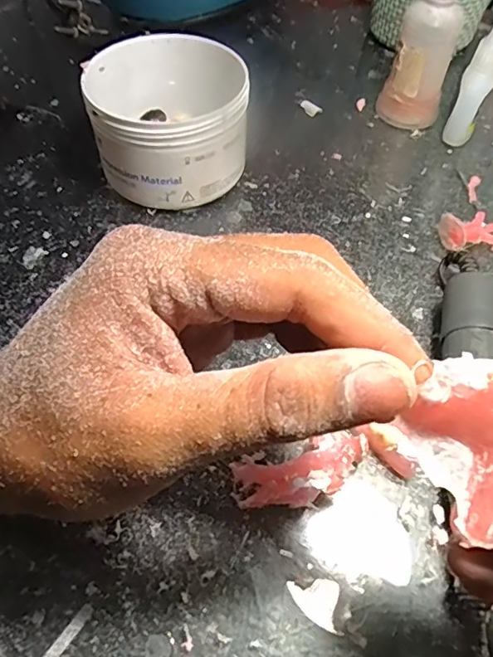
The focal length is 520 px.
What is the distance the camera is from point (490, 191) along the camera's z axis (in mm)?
333

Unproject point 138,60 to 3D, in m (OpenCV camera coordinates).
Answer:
(-0.066, -0.165, 0.319)

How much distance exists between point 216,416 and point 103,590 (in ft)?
0.39

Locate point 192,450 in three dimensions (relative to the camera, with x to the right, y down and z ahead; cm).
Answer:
(-1.3, 2.9, 12.3)

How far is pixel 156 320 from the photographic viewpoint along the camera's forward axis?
0.434ft

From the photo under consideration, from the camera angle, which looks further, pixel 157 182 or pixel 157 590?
pixel 157 182

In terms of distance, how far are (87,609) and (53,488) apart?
0.284ft

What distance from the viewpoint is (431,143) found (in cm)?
36.0

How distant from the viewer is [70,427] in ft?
0.42

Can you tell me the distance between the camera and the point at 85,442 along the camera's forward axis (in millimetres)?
127

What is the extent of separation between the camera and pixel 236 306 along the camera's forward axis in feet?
0.43

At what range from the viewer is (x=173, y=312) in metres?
0.13

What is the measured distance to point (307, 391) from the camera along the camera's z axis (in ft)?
0.39

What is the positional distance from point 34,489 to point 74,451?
21 millimetres

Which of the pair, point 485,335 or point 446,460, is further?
point 485,335

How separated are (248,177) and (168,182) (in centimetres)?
6.2

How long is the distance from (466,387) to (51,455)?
0.10 m

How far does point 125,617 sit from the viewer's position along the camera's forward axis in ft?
0.62

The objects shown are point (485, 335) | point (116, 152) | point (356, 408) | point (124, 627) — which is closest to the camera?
point (356, 408)

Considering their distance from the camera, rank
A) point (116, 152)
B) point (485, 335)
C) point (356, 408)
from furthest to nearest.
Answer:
point (116, 152)
point (485, 335)
point (356, 408)

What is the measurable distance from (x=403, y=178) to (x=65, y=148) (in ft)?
0.74

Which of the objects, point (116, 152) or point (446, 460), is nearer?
point (446, 460)

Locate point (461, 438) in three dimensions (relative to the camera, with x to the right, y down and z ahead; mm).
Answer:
(53, 27, 128)
